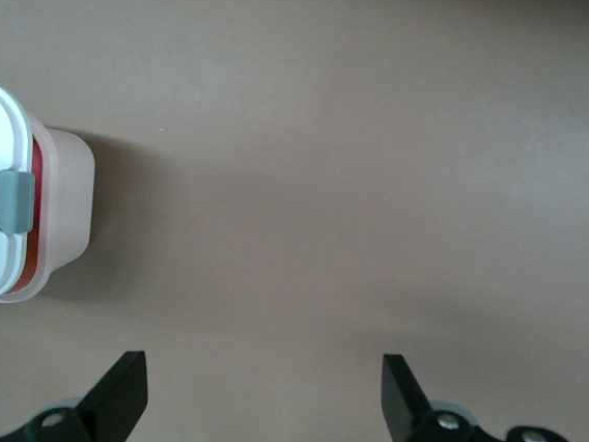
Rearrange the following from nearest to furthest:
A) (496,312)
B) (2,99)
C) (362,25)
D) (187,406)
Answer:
(2,99)
(362,25)
(496,312)
(187,406)

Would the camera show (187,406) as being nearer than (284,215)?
No

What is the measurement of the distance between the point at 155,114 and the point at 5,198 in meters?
0.234

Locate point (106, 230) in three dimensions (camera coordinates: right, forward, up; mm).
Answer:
(-290, 615, -15)

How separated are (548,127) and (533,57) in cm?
9.8

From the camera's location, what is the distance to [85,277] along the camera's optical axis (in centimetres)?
62.7

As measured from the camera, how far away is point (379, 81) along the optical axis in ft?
1.846

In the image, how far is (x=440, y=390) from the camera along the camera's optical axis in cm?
61.5

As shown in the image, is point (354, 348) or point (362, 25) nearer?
point (362, 25)

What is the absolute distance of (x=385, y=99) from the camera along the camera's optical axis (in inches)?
22.25

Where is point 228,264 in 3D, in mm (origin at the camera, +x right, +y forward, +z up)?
(-100, 610, -65)

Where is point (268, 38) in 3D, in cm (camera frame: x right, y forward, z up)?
(-3.7, 56.4, 25.8)

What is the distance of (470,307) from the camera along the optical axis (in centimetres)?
59.6

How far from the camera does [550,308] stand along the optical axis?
0.589m

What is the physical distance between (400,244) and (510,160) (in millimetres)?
195

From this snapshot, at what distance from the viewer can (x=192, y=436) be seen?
65.2 centimetres

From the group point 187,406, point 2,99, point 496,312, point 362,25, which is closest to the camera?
point 2,99

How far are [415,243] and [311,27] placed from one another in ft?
1.122

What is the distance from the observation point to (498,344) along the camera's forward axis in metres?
0.601

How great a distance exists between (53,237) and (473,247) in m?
0.561

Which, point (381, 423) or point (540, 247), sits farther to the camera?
point (381, 423)

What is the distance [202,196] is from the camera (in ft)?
1.966

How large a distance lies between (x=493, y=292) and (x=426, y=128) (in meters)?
0.261
